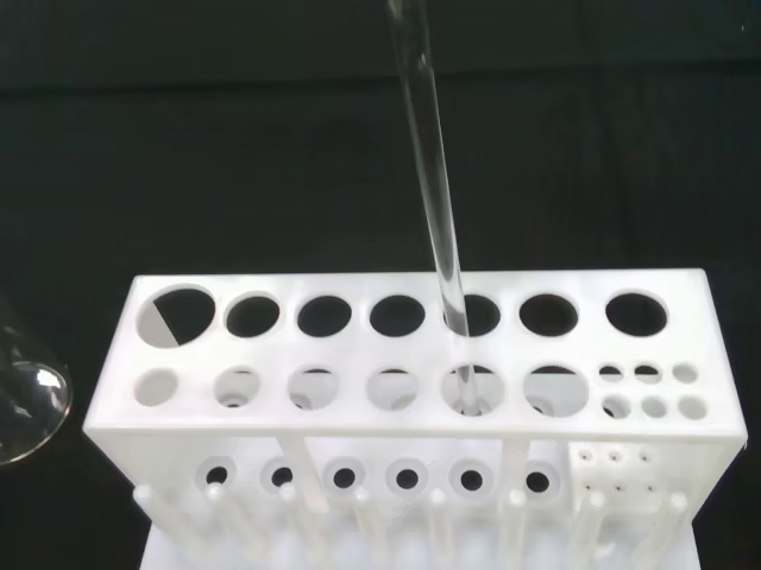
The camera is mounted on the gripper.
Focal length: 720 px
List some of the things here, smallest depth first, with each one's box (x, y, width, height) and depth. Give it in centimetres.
1. white test tube rack: [84, 270, 663, 300]; 25.3 cm
2. clear glass flask: [0, 292, 73, 174]; 34.3 cm

